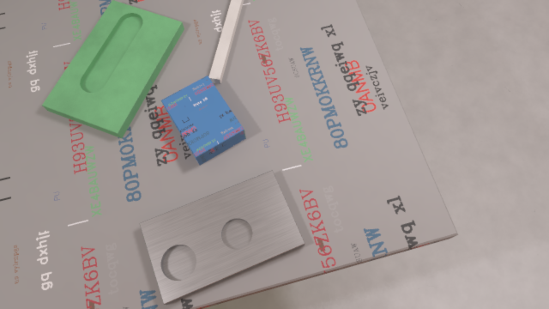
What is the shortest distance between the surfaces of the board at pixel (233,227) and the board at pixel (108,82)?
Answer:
approx. 12 centimetres
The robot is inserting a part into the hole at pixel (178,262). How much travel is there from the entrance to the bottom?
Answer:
approx. 1 centimetre
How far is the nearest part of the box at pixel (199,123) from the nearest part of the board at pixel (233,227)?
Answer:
approx. 4 centimetres
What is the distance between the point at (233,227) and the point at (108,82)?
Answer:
approx. 25 centimetres
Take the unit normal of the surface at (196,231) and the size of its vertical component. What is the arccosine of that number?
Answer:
approx. 0°
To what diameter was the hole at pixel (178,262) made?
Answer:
approx. 4 centimetres
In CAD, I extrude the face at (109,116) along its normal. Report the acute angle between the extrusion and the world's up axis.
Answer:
approx. 0°
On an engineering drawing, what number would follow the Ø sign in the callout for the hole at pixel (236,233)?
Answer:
approx. 3 centimetres
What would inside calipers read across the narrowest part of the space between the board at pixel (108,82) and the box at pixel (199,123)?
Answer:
approx. 3 centimetres
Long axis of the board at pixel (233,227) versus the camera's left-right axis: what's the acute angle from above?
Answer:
approx. 23°
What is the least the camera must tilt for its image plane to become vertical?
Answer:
approx. 68°
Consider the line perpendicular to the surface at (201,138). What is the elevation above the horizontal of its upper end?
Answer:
approx. 90°
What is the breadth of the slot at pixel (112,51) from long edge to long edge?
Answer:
approx. 3 centimetres
